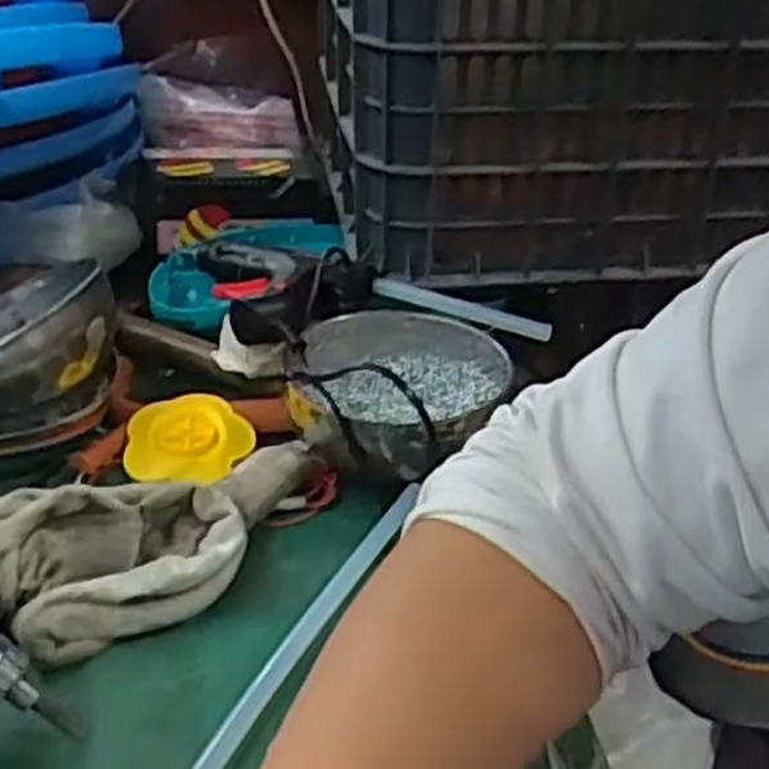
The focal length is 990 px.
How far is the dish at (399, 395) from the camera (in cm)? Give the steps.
Opposite edges: (286, 387), (510, 387)
Actual size ≈ 14.3 cm
Size in the image = 510 − 286 = 224 px
Depth = focal length × actual size ÷ size in the image = 990 × 14.3 ÷ 224 = 63.2 cm
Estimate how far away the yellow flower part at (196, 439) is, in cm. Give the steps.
Opposite edges: (127, 438), (256, 438)
Actual size ≈ 8.1 cm
Size in the image = 256 − 127 = 129 px
Depth = focal length × actual size ÷ size in the image = 990 × 8.1 ÷ 129 = 62.2 cm
